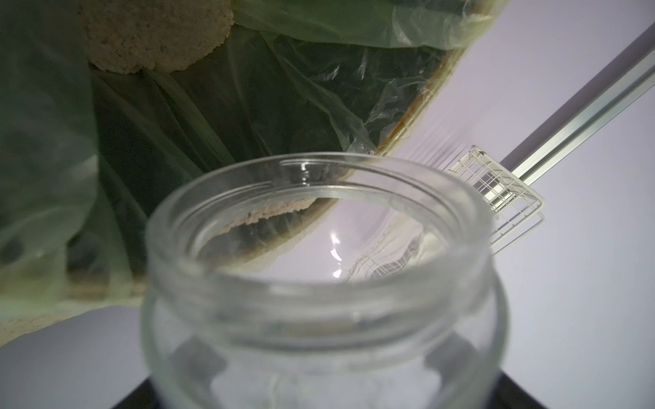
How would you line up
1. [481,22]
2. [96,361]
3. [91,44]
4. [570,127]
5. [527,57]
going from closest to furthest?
[481,22], [91,44], [570,127], [527,57], [96,361]

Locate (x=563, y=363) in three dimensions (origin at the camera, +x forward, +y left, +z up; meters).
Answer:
(0.353, -0.369, -0.234)

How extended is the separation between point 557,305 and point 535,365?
105 mm

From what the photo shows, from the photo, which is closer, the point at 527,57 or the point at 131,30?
the point at 131,30

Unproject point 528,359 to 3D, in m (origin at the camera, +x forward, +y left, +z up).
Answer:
(0.376, -0.337, -0.242)

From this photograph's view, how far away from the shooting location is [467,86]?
0.398 m

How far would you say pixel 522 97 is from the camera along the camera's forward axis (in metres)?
0.358

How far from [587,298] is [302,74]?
1.567ft

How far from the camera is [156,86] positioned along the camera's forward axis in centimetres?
20.9

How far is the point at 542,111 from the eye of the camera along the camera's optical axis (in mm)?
343

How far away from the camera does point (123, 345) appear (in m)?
0.487

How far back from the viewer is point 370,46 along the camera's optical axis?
192 mm

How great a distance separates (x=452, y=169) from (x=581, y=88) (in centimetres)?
18.4

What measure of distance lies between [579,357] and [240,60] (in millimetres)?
593

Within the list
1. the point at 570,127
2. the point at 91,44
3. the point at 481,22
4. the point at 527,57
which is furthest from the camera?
the point at 527,57

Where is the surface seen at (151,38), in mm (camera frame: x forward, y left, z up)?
(200, 150, 132)

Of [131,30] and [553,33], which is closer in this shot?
[131,30]

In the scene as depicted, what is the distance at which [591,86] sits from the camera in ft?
1.032

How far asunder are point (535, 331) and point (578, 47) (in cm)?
39.9

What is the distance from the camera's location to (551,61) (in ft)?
1.111

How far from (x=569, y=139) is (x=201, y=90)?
465 millimetres

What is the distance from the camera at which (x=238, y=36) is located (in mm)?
241

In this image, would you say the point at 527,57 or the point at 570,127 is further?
the point at 527,57
